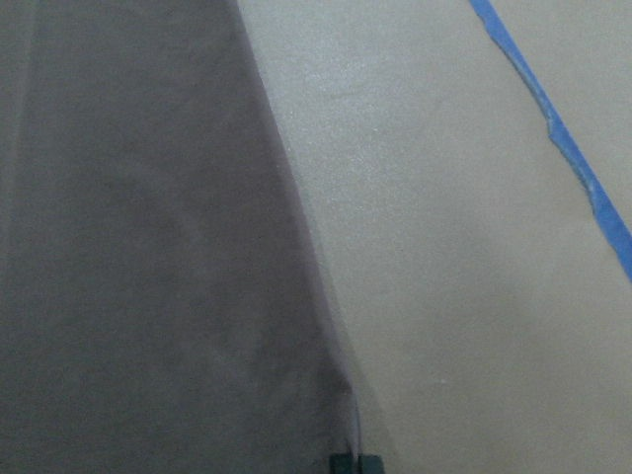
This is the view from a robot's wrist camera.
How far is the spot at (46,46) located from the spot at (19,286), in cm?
Somewhere around 13.8cm.

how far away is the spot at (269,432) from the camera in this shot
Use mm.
164mm or so.

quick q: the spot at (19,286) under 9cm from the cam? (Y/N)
N

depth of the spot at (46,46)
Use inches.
It's about 9.7in away.

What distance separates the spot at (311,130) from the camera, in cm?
Roughly 21.6cm.

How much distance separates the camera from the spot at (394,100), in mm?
Estimated at 221mm.

